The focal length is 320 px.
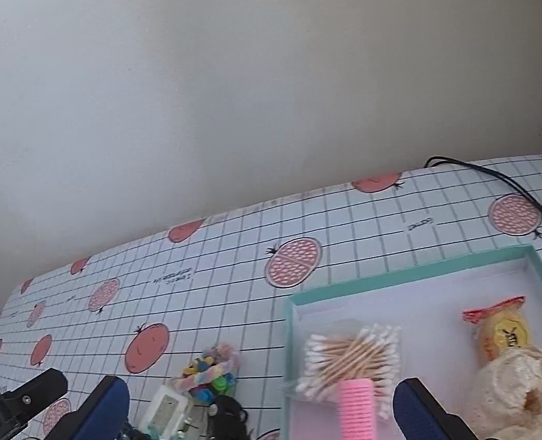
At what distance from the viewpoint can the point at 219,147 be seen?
49.6 cm

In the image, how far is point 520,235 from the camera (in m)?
0.25

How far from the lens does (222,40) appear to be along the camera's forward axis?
1.262 feet

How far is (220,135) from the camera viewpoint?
482 millimetres

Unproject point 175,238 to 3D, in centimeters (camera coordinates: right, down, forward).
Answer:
(-14.8, 2.6, 48.4)

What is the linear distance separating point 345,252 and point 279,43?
28.5 cm

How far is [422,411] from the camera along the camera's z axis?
7.3cm

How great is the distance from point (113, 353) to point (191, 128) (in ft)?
1.15

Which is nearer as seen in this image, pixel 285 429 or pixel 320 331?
pixel 285 429

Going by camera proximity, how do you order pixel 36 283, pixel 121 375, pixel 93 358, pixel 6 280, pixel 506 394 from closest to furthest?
pixel 506 394
pixel 121 375
pixel 93 358
pixel 36 283
pixel 6 280

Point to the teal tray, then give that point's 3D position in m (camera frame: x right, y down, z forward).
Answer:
(289,329), at (0.016, 0.090, 0.254)

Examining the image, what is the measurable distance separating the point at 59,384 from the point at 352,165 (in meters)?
0.46

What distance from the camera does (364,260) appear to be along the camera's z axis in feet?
1.03

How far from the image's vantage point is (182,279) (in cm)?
40.4

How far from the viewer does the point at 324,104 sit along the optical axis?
43.1 cm

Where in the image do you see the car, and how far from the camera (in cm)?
(229,438), 19.7 cm

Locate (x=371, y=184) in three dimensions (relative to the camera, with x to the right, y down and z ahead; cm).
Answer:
(12.8, -4.9, 39.5)

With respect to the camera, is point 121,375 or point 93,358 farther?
point 93,358

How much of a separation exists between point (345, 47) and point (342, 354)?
37.0 cm
